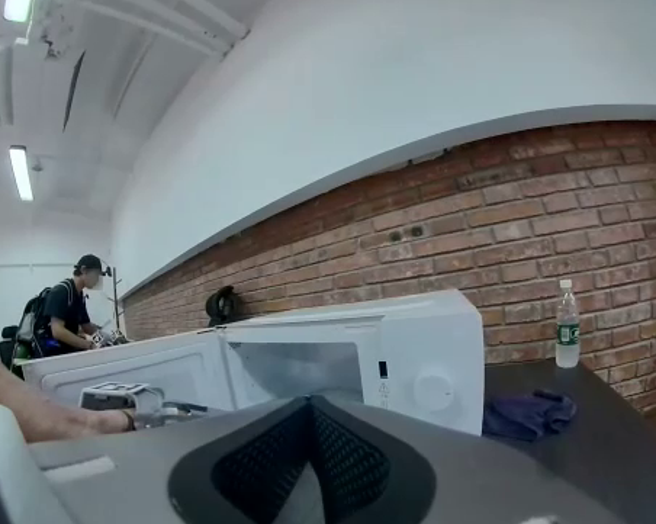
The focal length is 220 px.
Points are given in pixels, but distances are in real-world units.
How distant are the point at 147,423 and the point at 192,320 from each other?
62.86 inches

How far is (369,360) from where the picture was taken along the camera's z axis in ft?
0.820

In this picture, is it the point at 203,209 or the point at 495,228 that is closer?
the point at 495,228

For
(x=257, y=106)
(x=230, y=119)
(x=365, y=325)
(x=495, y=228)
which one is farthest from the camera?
(x=230, y=119)

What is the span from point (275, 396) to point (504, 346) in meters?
0.670

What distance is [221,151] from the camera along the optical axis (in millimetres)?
1074

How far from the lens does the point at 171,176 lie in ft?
4.747

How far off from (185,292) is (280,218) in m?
1.141

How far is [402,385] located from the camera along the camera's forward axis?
208mm

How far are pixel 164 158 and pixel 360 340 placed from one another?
7.288ft

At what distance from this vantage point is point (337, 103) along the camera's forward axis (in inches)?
28.12

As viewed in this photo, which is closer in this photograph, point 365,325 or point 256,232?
point 365,325

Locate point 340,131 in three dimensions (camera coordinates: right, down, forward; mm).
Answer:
(45, -444, 704)

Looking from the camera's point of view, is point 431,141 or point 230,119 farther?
point 230,119

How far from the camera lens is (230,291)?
3.437 feet

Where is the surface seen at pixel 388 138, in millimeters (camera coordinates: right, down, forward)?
(181, -371, 619)

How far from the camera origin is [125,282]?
7.689 feet

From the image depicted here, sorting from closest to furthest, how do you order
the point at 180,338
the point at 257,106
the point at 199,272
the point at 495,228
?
the point at 180,338 < the point at 495,228 < the point at 257,106 < the point at 199,272

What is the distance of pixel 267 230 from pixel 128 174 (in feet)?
10.729

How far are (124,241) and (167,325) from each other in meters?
1.731

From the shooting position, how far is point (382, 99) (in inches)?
24.83

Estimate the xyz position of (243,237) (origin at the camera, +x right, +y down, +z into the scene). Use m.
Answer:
(-0.455, -0.140, 1.137)

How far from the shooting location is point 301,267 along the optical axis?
924 mm
